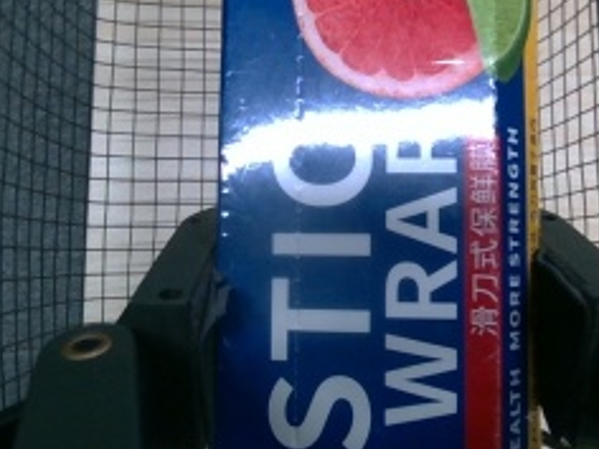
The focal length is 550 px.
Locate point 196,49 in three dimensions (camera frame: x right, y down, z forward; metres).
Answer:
(-0.065, -0.112, 0.350)

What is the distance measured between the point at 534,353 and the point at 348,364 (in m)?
0.028

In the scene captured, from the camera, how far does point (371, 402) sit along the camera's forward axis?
79mm

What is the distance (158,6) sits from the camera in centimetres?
35.0

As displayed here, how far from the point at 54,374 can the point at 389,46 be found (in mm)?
63

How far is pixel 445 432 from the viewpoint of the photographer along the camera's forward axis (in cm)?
7.8

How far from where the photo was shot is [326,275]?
0.080 metres

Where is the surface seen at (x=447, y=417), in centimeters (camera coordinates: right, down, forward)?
(2.1, 2.7, 7.8)

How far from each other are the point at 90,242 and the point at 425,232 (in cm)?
29.8

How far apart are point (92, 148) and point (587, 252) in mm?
317

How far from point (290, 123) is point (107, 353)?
4.0 cm

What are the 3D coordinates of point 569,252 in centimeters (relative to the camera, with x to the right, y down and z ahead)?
(4.1, 0.4, 8.2)

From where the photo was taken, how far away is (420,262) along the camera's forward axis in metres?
0.079

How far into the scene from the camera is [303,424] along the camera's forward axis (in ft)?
0.260

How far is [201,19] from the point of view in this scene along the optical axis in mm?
351

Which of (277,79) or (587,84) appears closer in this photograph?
(277,79)

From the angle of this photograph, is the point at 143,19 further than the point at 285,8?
Yes

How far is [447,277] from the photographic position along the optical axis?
0.079m

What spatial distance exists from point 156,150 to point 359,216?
28.6 centimetres

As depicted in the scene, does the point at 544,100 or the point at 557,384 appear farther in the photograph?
the point at 544,100

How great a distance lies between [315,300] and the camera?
80mm
